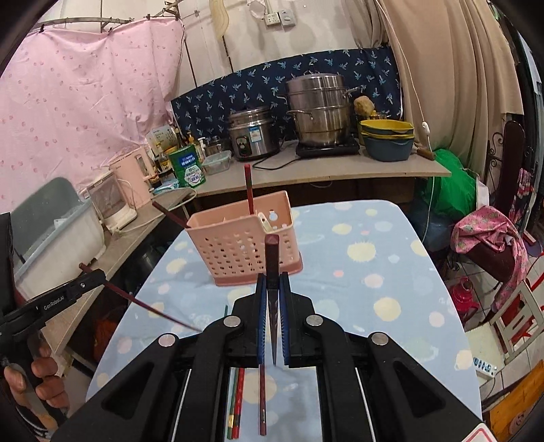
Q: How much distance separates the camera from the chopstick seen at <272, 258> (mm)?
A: Roughly 101 millimeters
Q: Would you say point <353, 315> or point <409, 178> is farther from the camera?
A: Point <409, 178>
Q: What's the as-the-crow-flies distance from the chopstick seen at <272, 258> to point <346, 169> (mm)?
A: Roughly 707 millimeters
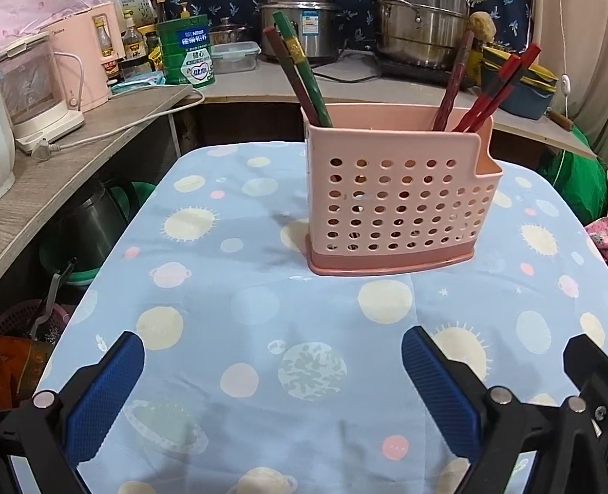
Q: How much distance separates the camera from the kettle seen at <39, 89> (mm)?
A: Roughly 470 millimeters
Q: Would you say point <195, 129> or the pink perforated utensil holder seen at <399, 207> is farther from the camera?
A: Point <195, 129>
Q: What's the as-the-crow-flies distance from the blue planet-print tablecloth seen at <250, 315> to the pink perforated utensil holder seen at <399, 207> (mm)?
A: Roughly 158 millimeters
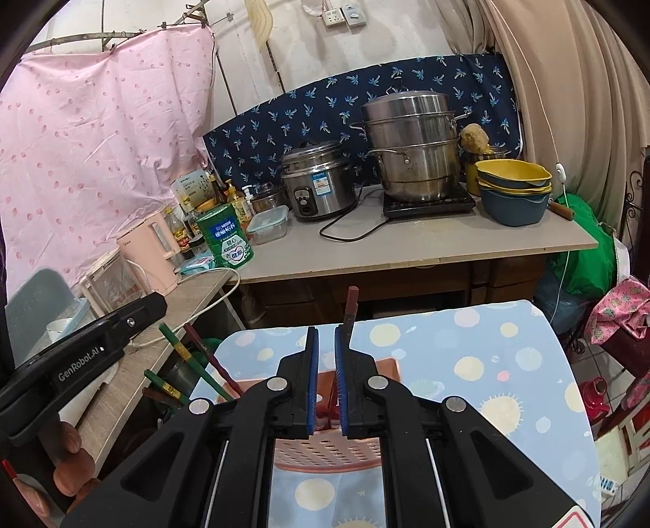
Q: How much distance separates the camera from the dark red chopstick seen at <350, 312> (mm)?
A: Roughly 194 millimeters
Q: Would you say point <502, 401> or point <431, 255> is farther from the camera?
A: Point <431, 255>
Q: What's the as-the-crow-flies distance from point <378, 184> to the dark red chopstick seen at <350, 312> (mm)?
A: Roughly 1009 millimeters
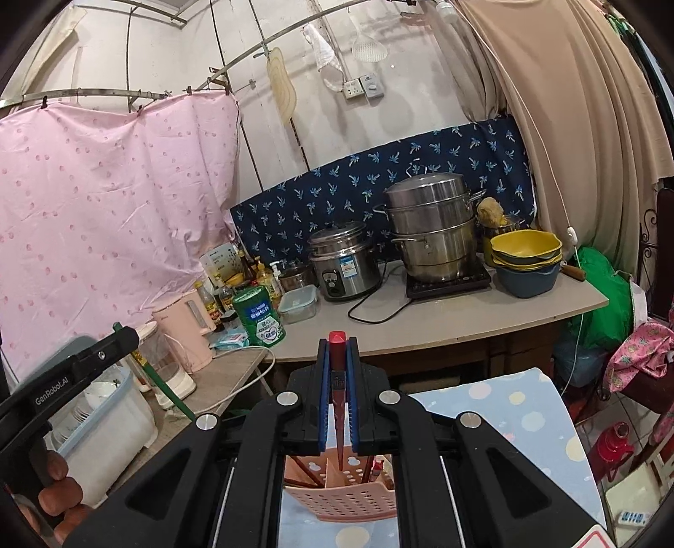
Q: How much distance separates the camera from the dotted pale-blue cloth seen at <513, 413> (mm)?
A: Roughly 357 millimeters
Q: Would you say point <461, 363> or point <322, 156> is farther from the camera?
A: Point <322, 156>
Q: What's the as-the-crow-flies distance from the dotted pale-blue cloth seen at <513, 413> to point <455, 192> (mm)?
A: Roughly 599 millimeters
